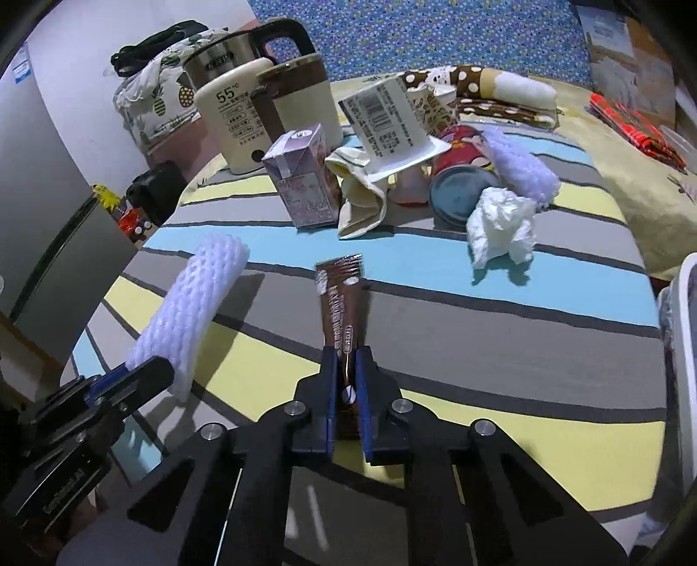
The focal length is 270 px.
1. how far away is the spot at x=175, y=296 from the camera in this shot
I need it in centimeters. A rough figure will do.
14 centimeters or so.
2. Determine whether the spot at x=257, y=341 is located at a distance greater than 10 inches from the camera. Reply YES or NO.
NO.
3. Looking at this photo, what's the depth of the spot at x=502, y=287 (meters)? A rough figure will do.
It's about 0.13 meters away.
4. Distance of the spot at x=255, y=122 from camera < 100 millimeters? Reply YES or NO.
NO.
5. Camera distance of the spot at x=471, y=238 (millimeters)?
It's 133 millimeters away.
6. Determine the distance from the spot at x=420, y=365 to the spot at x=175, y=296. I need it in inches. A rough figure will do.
~6 inches
